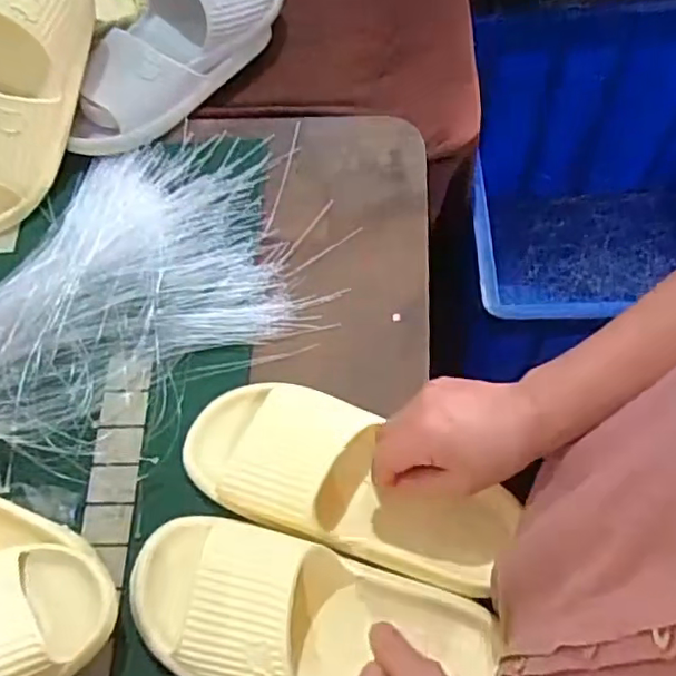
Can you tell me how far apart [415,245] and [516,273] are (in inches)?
24.06

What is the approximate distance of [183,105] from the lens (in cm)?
67.7

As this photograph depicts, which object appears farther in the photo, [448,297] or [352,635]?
[448,297]

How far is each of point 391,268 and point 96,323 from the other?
0.858ft

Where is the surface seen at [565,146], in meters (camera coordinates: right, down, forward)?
(0.381, -0.321, 1.106)

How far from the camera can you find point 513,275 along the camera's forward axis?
116.5 centimetres

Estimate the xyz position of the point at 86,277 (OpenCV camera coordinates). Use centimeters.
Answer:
(-22.4, -5.4, 59.8)

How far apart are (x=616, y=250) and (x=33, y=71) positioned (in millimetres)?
977

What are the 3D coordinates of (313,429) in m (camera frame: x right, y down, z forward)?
(-0.018, 0.068, 0.510)

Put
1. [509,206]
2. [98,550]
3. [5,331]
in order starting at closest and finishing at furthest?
[98,550] < [5,331] < [509,206]

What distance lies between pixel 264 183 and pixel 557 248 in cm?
71.9

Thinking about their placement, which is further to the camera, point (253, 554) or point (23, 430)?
point (23, 430)

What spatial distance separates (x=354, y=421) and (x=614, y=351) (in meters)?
0.196

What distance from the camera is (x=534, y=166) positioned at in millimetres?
1129

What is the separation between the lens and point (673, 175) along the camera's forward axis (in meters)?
1.192

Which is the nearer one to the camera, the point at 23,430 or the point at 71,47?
the point at 23,430

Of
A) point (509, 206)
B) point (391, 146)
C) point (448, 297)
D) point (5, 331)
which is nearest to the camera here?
point (5, 331)

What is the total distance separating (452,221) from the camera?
2.466 ft

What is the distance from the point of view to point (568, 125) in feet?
3.510

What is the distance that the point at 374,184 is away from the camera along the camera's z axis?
0.630 metres

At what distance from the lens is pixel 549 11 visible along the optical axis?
0.913m

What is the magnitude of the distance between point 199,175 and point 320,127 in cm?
13.0

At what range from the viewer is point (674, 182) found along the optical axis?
1.202 m
